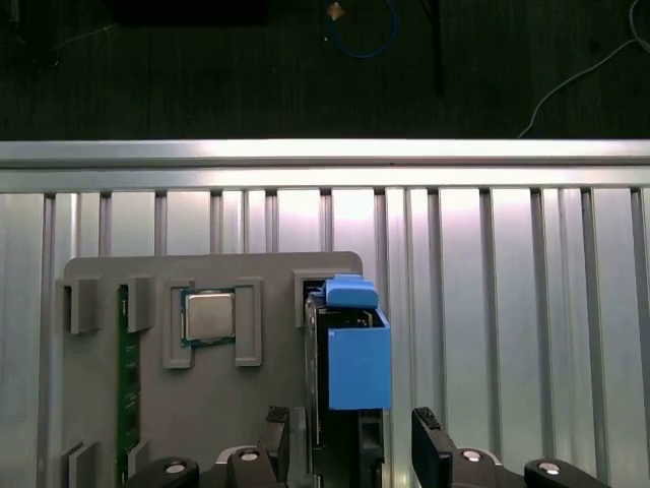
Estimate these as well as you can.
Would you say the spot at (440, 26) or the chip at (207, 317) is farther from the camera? The spot at (440, 26).
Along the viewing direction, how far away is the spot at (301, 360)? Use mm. Roughly 276 millimetres.
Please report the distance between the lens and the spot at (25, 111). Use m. Roughly 1.063 metres.
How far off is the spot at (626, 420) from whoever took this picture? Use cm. Roughly 29.2 centimetres.
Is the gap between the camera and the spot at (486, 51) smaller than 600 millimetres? No.
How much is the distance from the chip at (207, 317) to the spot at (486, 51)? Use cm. Roughly 119.9 centimetres.
